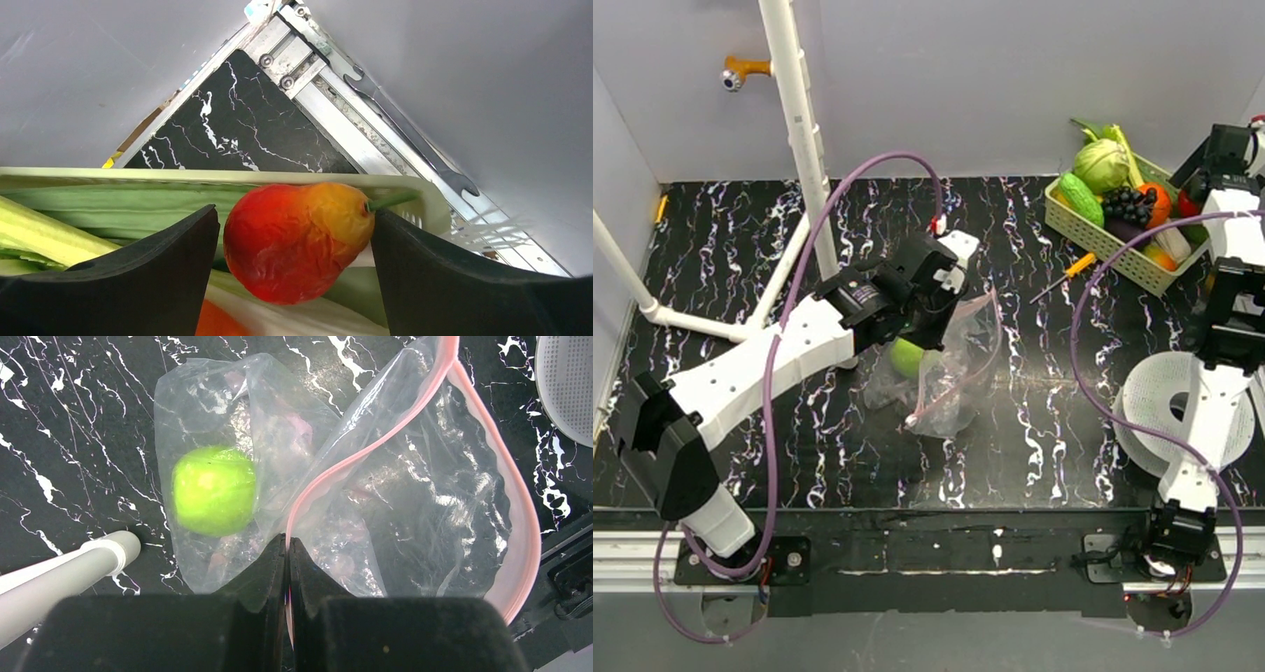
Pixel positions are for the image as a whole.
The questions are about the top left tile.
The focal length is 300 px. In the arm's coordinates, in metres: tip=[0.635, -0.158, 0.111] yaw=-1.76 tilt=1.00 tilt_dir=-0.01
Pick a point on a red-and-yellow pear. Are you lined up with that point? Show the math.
Red-and-yellow pear: at (297, 231)
Spot straight below the gripper: (293, 210)
Gap right in the image ≈ 0.010 m
Gap up in the image ≈ -0.007 m
Image right, in the arm's axes = (cos(yaw), sin(yaw)) = (cos(-1.76), sin(-1.76)) = (-0.188, -0.982)
Image up, in the arm's axes = (-sin(yaw), cos(yaw)) = (0.982, -0.188)
Move = gap right × image right + gap up × image up = 0.010 × (-0.188, -0.982) + (-0.007) × (0.982, -0.188) = (-0.009, -0.009) m
New position = tip + move = (0.635, -0.158) + (-0.009, -0.009) = (0.626, -0.167) m
Length of the move = √((-0.009)² + (-0.009)²) = 0.013 m
Lined up (within 0.02 m)? 0.013 < 0.02, so yes
